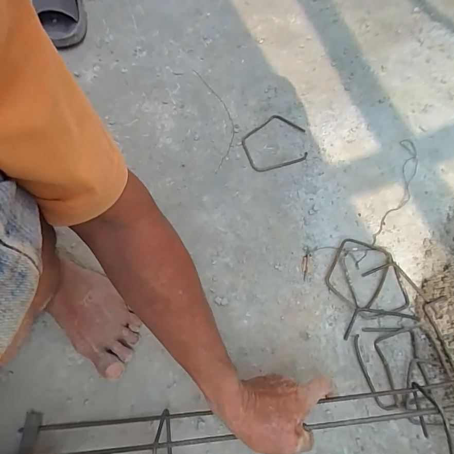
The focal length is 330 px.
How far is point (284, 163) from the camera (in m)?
0.575
